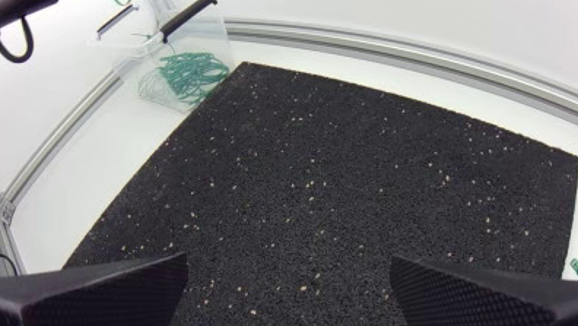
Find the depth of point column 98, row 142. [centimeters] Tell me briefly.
Depth: 63.4 cm.
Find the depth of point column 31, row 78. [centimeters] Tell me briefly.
Depth: 59.5 cm.
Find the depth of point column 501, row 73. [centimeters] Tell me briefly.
Depth: 41.4 cm.
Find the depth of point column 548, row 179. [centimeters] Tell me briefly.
Depth: 31.8 cm.
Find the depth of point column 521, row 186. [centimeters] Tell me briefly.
Depth: 32.5 cm.
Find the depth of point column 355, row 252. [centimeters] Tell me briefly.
Depth: 33.9 cm.
